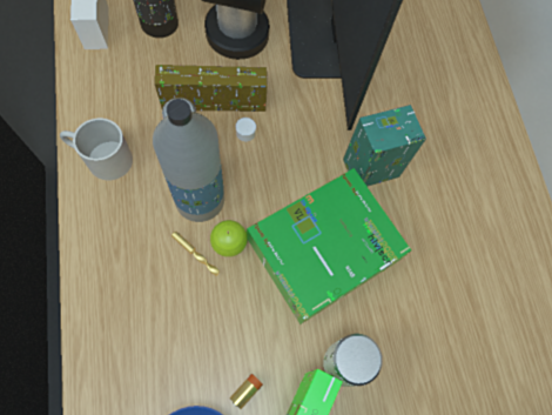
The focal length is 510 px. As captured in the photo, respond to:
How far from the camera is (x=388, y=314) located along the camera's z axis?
0.88 m

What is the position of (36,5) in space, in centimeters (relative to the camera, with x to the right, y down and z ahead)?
(-98.0, -83.2, 218.2)

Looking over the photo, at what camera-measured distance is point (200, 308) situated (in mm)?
868

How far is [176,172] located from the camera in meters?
0.72

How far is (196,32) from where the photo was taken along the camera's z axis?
41.53 inches

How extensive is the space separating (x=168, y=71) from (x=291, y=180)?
0.29 meters

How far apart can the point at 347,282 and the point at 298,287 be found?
7.9cm

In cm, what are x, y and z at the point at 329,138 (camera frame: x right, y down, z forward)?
(10.4, -13.5, 98.9)

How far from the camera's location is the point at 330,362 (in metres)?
0.77

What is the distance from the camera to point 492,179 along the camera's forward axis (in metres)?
0.98

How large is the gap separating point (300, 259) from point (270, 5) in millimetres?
574

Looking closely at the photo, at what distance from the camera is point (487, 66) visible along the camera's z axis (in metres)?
1.07

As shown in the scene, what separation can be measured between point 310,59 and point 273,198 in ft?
1.01

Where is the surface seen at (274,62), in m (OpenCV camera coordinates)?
(-0.003, -0.293, 1.041)

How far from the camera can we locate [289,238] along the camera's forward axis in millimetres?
851

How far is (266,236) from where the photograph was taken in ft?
2.79
